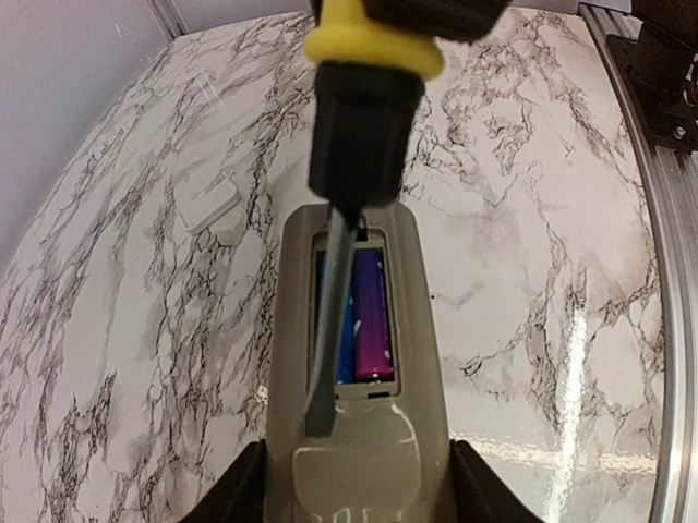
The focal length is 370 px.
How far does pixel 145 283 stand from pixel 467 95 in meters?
0.33

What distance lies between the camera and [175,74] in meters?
0.47

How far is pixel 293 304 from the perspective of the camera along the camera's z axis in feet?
0.35

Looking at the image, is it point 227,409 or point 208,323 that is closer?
point 227,409

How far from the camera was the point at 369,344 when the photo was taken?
0.10 meters

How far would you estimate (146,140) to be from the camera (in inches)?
15.24

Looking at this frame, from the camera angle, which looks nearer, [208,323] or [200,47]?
[208,323]

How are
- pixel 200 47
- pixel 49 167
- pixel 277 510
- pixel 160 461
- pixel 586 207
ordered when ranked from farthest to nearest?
pixel 200 47 → pixel 49 167 → pixel 586 207 → pixel 160 461 → pixel 277 510

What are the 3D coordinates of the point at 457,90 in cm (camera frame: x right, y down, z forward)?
(9.6, -16.8, 31.2)

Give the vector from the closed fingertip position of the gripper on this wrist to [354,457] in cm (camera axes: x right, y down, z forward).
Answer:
(-0.1, -0.9, -1.4)

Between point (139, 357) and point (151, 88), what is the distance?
1.437 ft

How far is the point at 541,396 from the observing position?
0.18 meters

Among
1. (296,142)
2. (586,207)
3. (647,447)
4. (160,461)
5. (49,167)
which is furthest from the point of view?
(49,167)

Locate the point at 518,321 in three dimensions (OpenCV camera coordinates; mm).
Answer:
(98, 32, 206)

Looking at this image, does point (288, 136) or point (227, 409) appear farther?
point (288, 136)

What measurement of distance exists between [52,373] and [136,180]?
0.22m

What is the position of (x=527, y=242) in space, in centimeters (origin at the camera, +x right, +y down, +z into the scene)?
(11.5, -1.8, 22.8)

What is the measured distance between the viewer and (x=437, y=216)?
251 mm

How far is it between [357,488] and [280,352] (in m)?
0.04

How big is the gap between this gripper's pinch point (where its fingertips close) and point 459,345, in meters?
0.13

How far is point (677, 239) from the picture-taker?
0.20m

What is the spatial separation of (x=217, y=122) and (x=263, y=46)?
0.553 feet

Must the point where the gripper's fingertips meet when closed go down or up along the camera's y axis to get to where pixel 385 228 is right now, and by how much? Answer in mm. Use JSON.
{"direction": "up", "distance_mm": 67}

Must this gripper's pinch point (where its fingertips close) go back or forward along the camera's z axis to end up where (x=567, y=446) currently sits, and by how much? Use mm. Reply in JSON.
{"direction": "forward", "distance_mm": 73}

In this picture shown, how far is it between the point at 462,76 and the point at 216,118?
0.876ft

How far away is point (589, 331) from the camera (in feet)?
0.63

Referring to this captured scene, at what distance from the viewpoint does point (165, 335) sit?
0.25 metres
